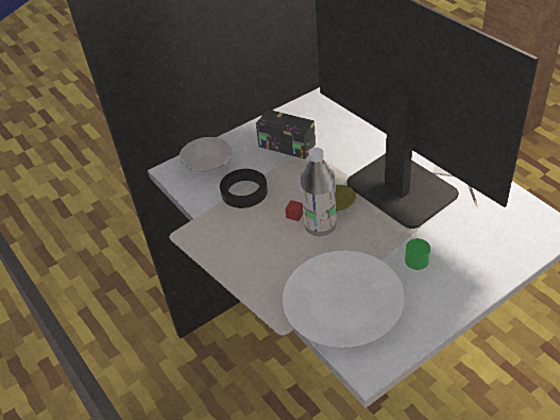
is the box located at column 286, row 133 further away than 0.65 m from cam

yep

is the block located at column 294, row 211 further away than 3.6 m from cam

nope

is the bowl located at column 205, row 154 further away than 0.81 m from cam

yep

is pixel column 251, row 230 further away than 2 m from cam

nope

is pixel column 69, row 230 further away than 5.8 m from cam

nope

